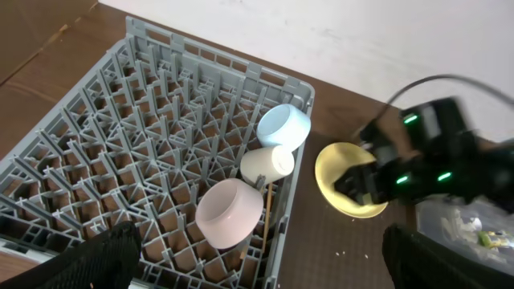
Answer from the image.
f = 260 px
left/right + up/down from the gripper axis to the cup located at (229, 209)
left 44 mm / down 191 mm

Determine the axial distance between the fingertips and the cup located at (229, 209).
241 mm

